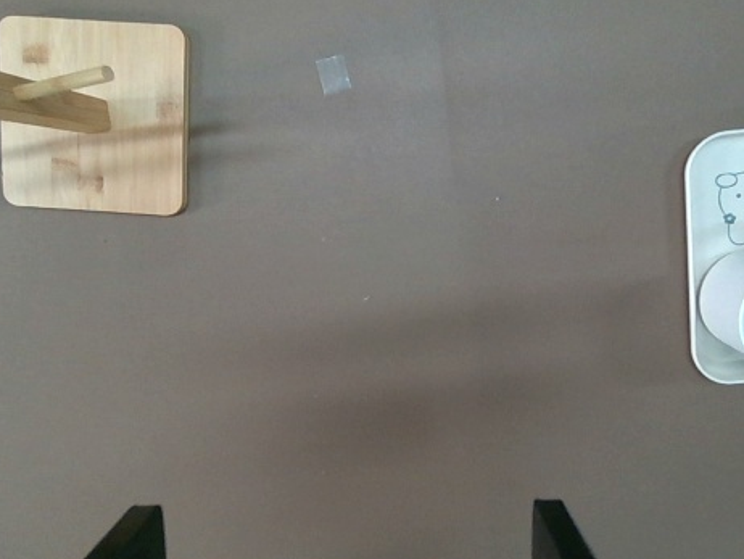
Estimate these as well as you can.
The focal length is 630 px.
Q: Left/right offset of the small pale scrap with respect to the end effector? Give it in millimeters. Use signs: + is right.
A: -39
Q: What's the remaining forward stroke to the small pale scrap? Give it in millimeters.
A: 383
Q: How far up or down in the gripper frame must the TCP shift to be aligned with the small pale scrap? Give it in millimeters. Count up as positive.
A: 202
